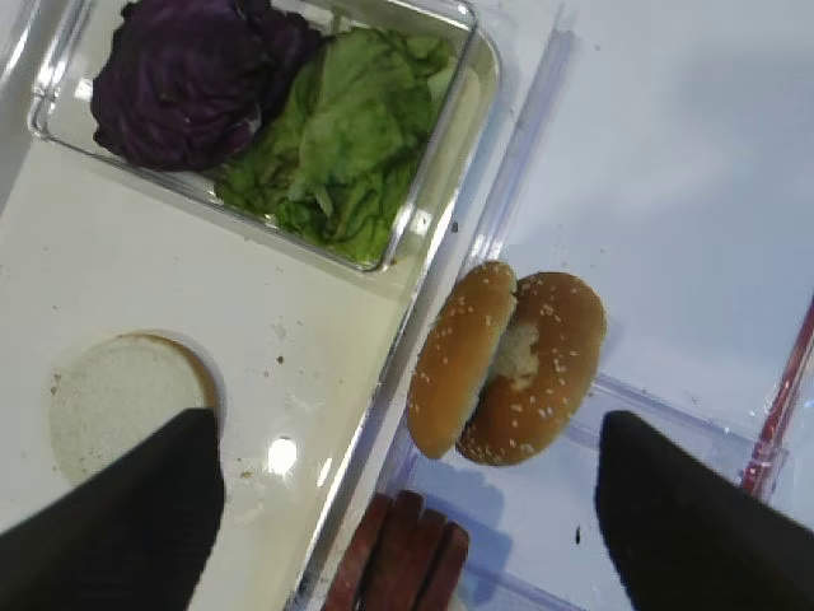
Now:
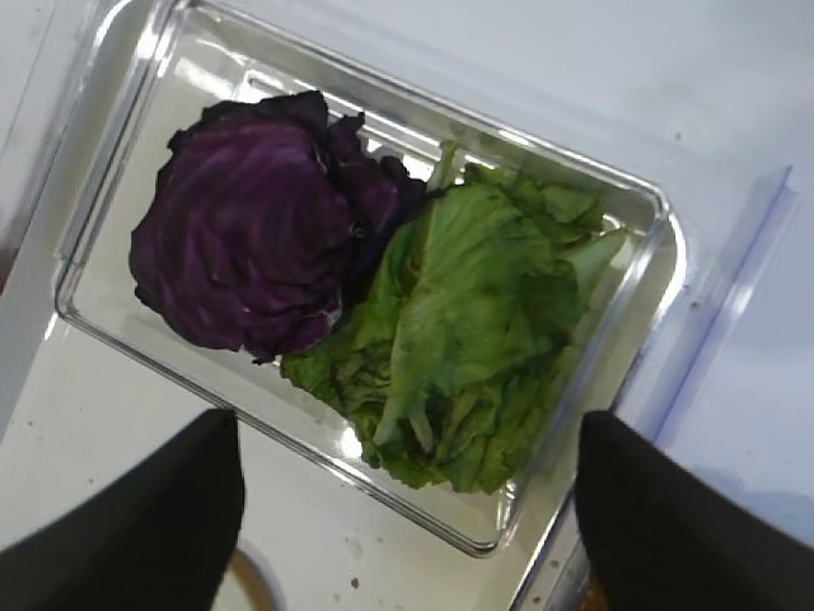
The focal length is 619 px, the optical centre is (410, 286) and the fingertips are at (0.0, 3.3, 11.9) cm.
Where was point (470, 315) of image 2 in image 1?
[357, 124]
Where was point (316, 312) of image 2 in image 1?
[241, 120]
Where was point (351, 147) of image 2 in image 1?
[264, 6]
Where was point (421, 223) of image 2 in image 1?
[319, 62]
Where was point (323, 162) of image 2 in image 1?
[243, 13]
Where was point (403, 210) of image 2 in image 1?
[305, 51]
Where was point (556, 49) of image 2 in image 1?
out of view
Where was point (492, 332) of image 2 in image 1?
[373, 135]
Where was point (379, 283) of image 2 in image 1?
[289, 106]
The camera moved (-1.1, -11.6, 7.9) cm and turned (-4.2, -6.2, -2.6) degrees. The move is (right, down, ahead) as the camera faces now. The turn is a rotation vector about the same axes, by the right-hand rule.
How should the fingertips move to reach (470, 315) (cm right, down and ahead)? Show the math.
In image 1: (357, 124)
Lens distortion: small
Corrected for the turn = (357, 124) rotated by (4.2, 6.2, 2.6) degrees = (432, 74)
Shift in y = 74 - 315 = -241 px
Pixels from centre = 74 - 286 = -212 px
Depth = (focal length * move down - pixels from centre * move ahead) / shift = (619 * (-11.6) - (-212) * 7.9) / (-241) = (-7180.4 - (-1674.8)) / (-241) = -5505.6 / (-241) = 22.8 cm
Right of the camera = (x - centre x) * depth / focal length = (470 - 410) * 22.8 / 619 = 2.2 cm
Down from the camera = (y - centre y) * depth / focal length = (315 - 286) * 22.8 / 619 = 1.1 cm
From the fingertips = (right, down, depth) - fingertips = (2.2, 1.1, 22.8) - (0.0, 3.3, 11.9) = (2.2, -2.2, 10.9) cm
Is that point where the fingertips would close? no
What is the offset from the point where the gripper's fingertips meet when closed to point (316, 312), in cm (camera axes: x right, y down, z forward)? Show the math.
In image 1: (241, 120)
Lens distortion: small
Corrected for the turn = (241, 120) rotated by (4.2, 6.2, 2.6) degrees = (317, 69)
Shift in y = 69 - 312 = -243 px
Pixels from centre = 69 - 286 = -217 px
Depth = (focal length * move down - pixels from centre * move ahead) / shift = (619 * (-11.6) - (-217) * 7.9) / (-243) = (-7180.4 - (-1714.3)) / (-243) = -5466.1 / (-243) = 22.5 cm
Right of the camera = (x - centre x) * depth / focal length = (316 - 410) * 22.5 / 619 = -3.4 cm
Down from the camera = (y - centre y) * depth / focal length = (312 - 286) * 22.5 / 619 = 0.9 cm
From the fingertips = (right, down, depth) - fingertips = (-3.4, 0.9, 22.5) - (0.0, 3.3, 11.9) = (-3.4, -2.4, 10.6) cm
Is that point where the fingertips would close? no
